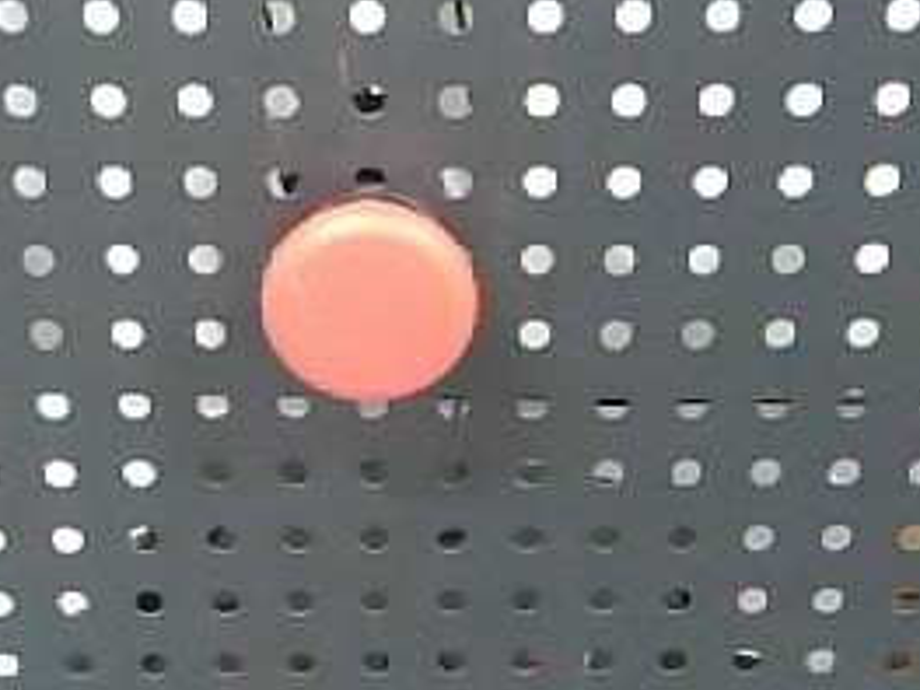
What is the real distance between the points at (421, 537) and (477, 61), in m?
0.101
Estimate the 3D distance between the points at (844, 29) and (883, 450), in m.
0.088
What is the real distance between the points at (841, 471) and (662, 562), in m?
0.041
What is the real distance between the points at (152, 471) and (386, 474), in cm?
4.7
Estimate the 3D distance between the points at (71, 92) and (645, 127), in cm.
10.4
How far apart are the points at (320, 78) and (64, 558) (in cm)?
11.6
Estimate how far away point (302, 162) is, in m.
0.318
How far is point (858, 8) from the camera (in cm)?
30.3
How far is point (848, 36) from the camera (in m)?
0.306
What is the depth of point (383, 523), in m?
0.352
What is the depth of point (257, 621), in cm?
36.3
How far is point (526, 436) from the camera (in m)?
0.343
